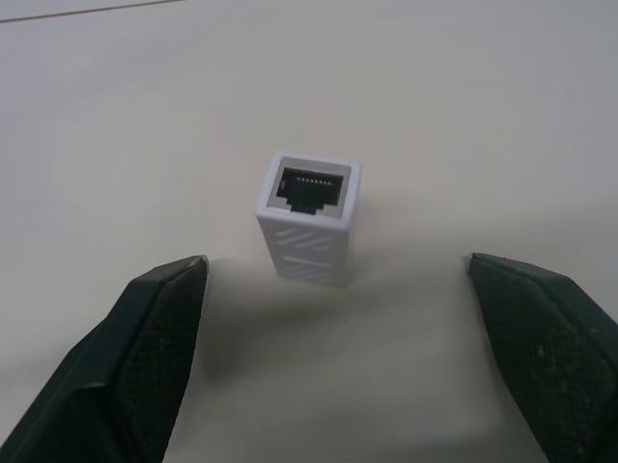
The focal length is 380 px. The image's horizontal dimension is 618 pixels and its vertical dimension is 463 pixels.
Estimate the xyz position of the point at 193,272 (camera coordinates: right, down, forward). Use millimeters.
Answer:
(-26, 9, 85)

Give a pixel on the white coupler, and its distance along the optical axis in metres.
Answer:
(309, 217), 0.077 metres

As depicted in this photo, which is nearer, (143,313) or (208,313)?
(143,313)

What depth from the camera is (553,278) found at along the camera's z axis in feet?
0.23

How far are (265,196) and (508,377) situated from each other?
64 mm

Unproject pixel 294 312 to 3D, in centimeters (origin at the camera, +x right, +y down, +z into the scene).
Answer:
(-0.4, 2.0, 9.8)

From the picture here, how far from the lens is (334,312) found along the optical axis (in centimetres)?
9.7

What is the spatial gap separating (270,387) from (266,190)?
4.6 centimetres

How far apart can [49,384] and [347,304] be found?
0.211ft

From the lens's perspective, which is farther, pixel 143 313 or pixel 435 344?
pixel 435 344

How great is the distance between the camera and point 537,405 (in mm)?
69

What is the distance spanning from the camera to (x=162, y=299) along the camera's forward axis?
7.0cm

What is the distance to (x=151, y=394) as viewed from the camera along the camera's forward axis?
0.212ft

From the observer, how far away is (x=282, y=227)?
8.0 centimetres

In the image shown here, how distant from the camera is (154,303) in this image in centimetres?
6.8

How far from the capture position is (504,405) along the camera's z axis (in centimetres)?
8.8

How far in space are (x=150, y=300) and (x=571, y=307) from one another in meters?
0.07
